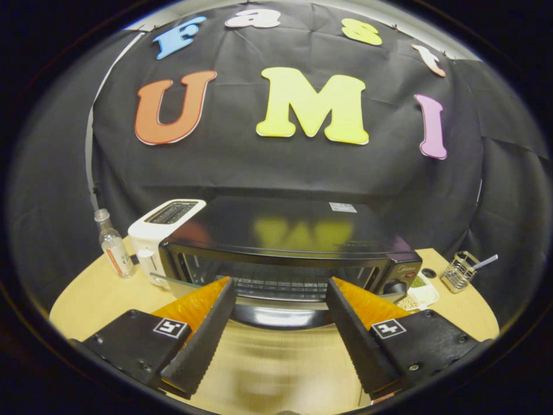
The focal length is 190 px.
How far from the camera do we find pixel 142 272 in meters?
0.357

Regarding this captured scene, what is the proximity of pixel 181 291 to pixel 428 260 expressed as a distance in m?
0.677

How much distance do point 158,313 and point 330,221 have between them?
0.274m

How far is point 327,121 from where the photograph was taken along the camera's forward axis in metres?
0.514

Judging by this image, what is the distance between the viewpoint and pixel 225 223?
0.887 feet

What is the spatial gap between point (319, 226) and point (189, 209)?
0.317 metres

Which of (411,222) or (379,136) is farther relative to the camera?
(411,222)

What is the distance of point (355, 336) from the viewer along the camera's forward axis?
68 millimetres

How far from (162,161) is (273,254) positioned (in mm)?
561

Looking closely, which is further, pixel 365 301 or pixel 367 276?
pixel 367 276

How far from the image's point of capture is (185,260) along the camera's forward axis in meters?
0.223

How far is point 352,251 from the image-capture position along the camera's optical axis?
0.198m

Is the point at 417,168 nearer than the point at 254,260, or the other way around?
the point at 254,260

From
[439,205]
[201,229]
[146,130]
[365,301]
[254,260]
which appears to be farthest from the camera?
[439,205]

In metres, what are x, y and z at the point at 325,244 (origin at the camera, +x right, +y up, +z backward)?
(0.059, -0.051, -0.214)

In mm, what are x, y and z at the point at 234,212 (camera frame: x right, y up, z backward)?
(-74, -11, -318)

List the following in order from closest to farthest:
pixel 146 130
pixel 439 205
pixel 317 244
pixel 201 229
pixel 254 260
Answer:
pixel 254 260
pixel 317 244
pixel 201 229
pixel 146 130
pixel 439 205

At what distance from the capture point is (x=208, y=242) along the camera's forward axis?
0.211 m

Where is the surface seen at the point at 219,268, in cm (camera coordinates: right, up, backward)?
(-11.8, -14.1, -34.7)

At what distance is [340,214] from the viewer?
12.71 inches

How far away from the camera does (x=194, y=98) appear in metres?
0.471

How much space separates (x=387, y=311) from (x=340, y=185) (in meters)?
0.523

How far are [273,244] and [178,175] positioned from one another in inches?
19.29
